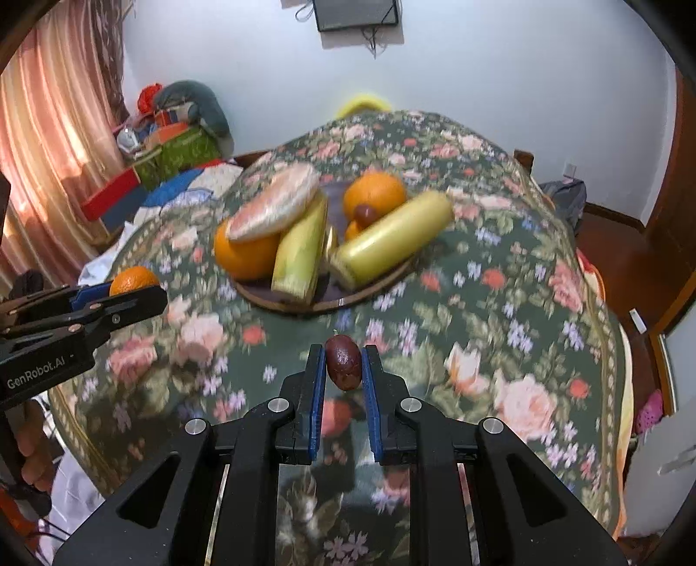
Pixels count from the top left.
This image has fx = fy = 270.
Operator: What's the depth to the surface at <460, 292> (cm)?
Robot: Looks like 20.3 cm.
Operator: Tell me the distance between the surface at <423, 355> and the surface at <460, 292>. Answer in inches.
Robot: Estimated: 2.8 in.
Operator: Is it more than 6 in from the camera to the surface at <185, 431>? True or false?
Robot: False.
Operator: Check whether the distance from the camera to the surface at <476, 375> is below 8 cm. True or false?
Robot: False.
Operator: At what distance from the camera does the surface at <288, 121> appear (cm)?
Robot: I'd say 132.8 cm.
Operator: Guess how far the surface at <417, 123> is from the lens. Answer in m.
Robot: Close to 0.520 m.
